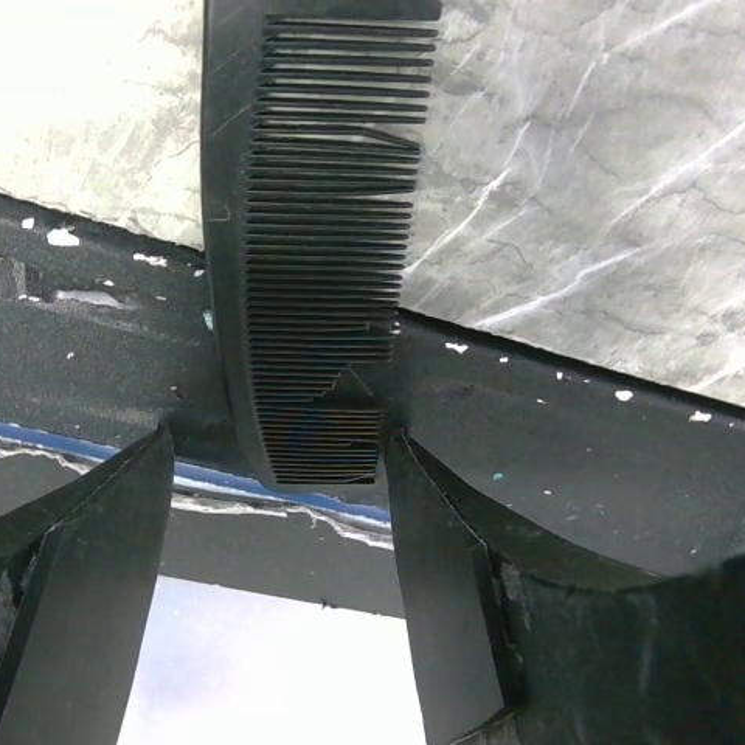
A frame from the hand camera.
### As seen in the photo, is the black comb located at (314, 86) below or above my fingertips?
above

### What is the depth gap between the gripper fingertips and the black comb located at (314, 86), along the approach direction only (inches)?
0.4 inches

